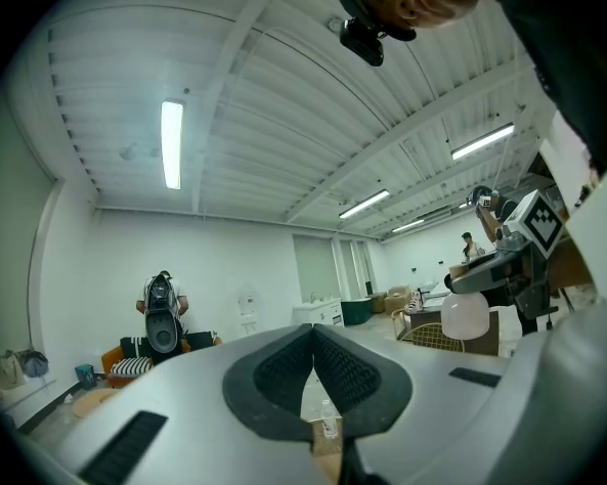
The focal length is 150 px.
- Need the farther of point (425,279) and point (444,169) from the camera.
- point (425,279)
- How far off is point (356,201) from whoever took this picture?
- approximately 3.46 m
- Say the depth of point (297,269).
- approximately 3.60 m
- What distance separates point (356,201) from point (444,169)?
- approximately 2.07 m
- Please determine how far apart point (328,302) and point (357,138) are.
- approximately 3.04 m
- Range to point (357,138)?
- approximately 1.76 m
